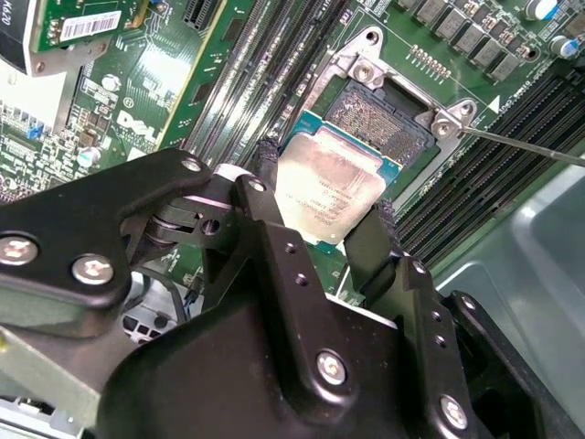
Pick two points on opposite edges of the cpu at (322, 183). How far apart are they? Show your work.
Actual size ≈ 4.2 cm
Edges: (278, 158), (367, 210)
Apparent size = √((367 - 278)² + (210 - 158)²) = 103 px
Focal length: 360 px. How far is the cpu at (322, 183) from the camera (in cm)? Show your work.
Depth = focal length × actual size / apparent size = 360 × 4.2 / 103 = 14.7 cm
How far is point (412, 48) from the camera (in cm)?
15.6
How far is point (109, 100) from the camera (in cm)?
17.9
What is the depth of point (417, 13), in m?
0.146
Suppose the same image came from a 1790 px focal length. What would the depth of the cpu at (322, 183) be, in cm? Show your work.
Depth = focal length × actual size / apparent size = 1790 × 4.2 / 103 = 73.0 cm
